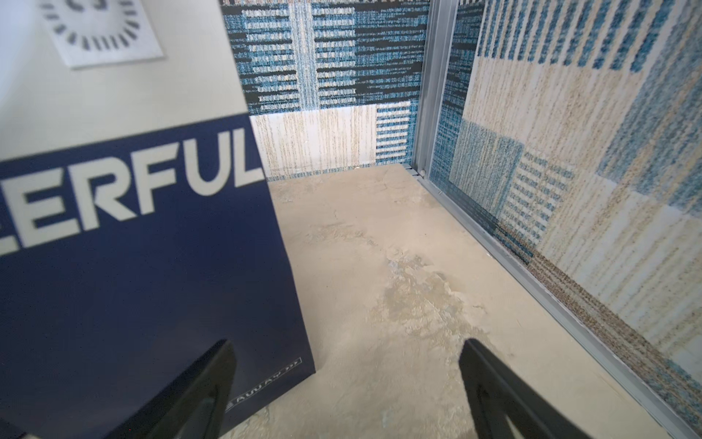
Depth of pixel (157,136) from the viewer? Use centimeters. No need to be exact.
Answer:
About 8cm
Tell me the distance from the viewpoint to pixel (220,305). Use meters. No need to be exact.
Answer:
About 0.13m
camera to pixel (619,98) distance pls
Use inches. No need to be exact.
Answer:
About 9in
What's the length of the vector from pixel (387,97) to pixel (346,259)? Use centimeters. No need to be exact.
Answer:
About 32cm
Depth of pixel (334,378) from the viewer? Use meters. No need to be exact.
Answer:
About 0.21m
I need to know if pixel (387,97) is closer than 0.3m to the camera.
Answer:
No
